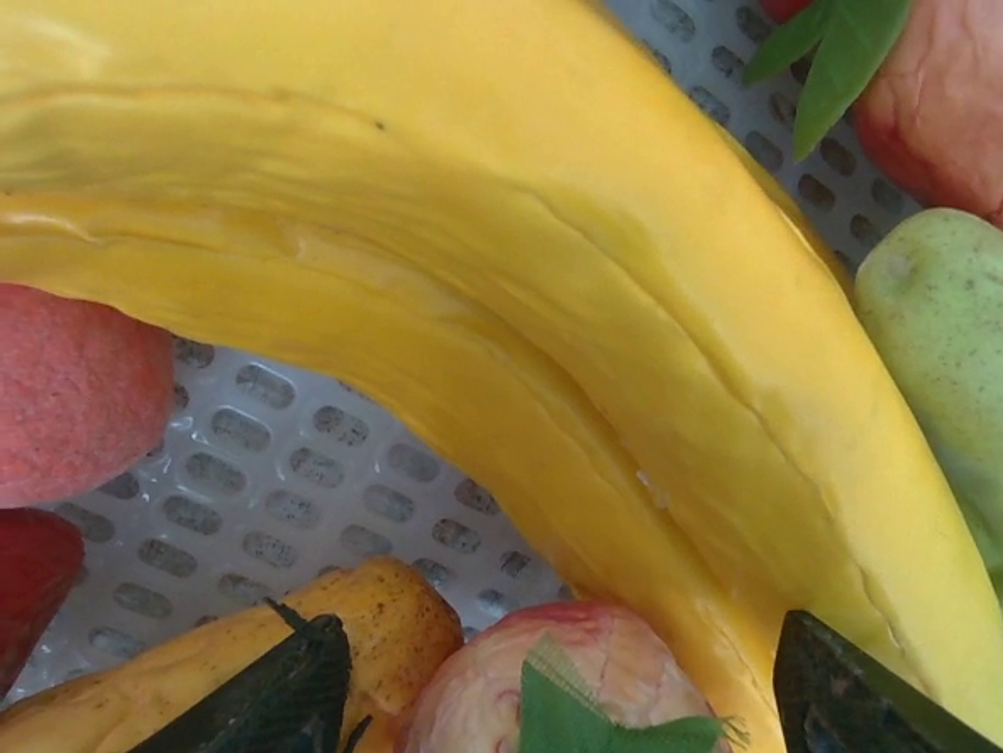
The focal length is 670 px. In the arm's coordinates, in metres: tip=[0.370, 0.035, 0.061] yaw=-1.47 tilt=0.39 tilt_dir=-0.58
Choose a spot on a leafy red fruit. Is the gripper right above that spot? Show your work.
Leafy red fruit: at (576, 687)
Spot straight below the gripper: (562, 650)
Gap right in the image: about -0.002 m
Gap up in the image: about 0.002 m
Image right, in the arm's axes = (cos(yaw), sin(yaw)) = (cos(-1.47), sin(-1.47)) = (0.101, -0.995)
Image up, in the arm's axes = (-sin(yaw), cos(yaw)) = (0.995, 0.101)
Move = gap right * image right + gap up * image up = -0.002 * (0.101, -0.995) + 0.002 * (0.995, 0.101) = (0.002, 0.002) m
New position = tip + move = (0.370, 0.035) + (0.002, 0.002) = (0.372, 0.037) m
Distance to move = sqrt(0.002^2 + 0.002^2) = 0.003 m
Lined up (within 0.02 m)? 0.003 < 0.02, so yes
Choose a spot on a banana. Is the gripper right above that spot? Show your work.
Banana: at (509, 340)
Spot straight below the gripper: (562, 650)
Gap right in the image: about -0.006 m
Gap up in the image: about 0.044 m
Image right, in the arm's axes = (cos(yaw), sin(yaw)) = (cos(-1.47), sin(-1.47)) = (0.101, -0.995)
Image up, in the arm's axes = (-sin(yaw), cos(yaw)) = (0.995, 0.101)
Move = gap right * image right + gap up * image up = -0.006 * (0.101, -0.995) + 0.044 * (0.995, 0.101) = (0.043, 0.010) m
New position = tip + move = (0.370, 0.035) + (0.043, 0.010) = (0.413, 0.045) m
Distance to move = sqrt(0.043^2 + 0.010^2) = 0.044 m
Lined up (within 0.02 m)? 0.044 >= 0.02, so no
